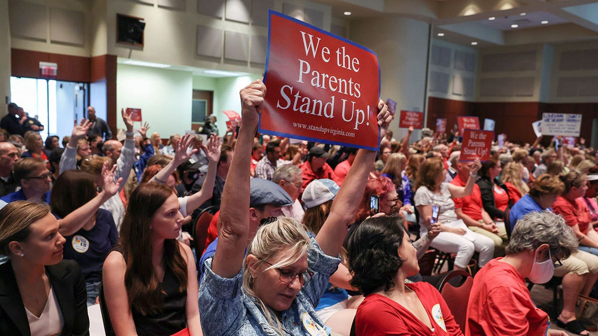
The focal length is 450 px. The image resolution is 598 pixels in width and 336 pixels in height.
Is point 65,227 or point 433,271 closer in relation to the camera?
point 65,227

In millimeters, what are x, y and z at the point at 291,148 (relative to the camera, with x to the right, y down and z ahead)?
(-117, -322, 7328)

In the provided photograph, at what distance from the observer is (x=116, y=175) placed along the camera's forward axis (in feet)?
13.1

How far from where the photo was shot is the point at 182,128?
50.5 feet

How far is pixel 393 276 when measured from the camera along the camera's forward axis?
208 cm

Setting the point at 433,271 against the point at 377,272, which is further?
the point at 433,271

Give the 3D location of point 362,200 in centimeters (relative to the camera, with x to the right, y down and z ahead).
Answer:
(48, 24, 343)

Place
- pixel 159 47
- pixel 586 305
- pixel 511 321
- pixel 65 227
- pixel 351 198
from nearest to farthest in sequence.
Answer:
pixel 351 198
pixel 511 321
pixel 65 227
pixel 586 305
pixel 159 47

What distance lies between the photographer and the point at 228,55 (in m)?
14.3

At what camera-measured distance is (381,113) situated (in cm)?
203

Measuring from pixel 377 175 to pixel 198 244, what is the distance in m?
2.78

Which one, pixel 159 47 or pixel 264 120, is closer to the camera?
pixel 264 120

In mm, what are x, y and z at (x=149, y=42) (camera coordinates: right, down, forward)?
(-4210, -3531, 12750)

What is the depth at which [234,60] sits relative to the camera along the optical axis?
1455 cm

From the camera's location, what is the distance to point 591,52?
65.2 ft

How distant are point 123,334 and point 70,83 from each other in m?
12.8

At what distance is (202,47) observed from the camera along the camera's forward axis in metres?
13.8

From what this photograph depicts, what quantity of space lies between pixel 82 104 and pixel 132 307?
12802 mm

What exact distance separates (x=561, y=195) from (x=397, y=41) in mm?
13383

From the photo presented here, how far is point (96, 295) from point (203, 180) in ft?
6.36

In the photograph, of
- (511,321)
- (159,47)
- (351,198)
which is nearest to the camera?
(351,198)

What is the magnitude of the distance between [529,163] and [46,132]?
479 inches

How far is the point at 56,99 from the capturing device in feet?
42.2
